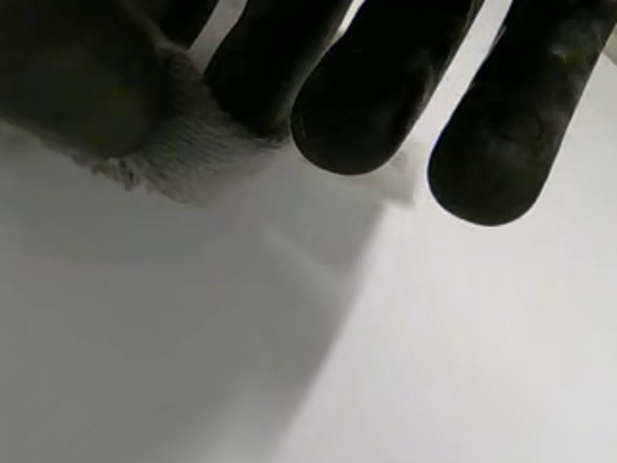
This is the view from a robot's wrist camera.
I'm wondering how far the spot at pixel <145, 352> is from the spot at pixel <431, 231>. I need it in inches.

4.8 inches

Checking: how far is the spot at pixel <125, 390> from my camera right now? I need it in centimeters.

13.5 centimeters

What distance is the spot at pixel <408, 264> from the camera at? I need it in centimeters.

22.0 centimeters

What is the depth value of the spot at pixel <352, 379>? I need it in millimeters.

175 millimeters

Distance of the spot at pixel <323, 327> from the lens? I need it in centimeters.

18.0 centimeters

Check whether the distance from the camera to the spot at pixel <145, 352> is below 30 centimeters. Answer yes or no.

yes

